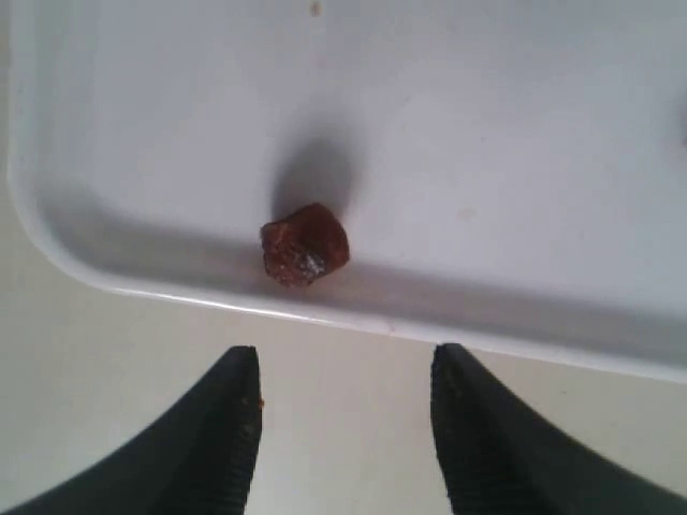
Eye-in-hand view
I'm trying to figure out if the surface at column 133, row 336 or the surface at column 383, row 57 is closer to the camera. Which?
the surface at column 383, row 57
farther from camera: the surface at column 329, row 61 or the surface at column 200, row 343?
the surface at column 200, row 343
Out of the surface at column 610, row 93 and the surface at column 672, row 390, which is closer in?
the surface at column 610, row 93
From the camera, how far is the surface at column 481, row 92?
around 15.5 cm
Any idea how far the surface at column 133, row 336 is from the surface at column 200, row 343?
around 2.1 cm
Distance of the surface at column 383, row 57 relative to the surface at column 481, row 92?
around 3.1 cm
